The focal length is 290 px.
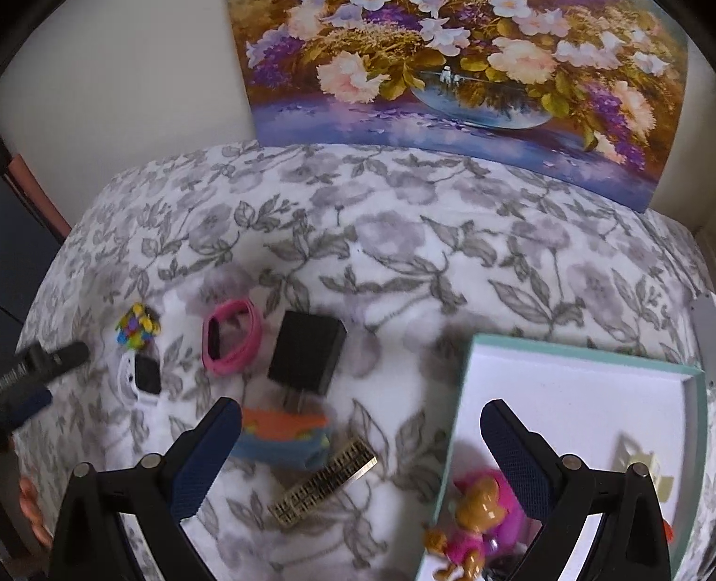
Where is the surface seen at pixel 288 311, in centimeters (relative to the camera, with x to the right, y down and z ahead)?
(-4.9, 1.4, 19.8)

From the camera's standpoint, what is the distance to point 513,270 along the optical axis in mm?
229

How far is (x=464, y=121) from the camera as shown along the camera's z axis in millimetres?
288

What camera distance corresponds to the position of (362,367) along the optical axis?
20.0 centimetres

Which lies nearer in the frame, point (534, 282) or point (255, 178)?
point (534, 282)

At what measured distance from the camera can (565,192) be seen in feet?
0.920

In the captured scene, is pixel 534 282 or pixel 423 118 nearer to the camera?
pixel 534 282

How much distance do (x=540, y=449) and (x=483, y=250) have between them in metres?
0.203

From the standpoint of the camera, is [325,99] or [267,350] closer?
[267,350]

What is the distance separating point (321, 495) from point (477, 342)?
0.462 feet

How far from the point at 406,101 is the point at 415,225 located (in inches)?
7.06

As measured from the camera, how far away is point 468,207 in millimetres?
272

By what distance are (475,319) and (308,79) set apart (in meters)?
0.342

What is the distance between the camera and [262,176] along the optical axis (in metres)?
0.341

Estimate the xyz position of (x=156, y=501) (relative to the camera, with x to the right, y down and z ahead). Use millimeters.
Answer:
(-49, 49, 42)

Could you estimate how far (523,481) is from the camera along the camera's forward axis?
63 mm

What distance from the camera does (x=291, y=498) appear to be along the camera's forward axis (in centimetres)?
14.4

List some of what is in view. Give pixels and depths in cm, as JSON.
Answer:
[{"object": "teal tray", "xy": [583, 356], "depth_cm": 16.0}, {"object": "blue case", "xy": [283, 435], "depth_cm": 15.5}, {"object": "dog toy", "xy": [471, 505], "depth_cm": 11.1}]
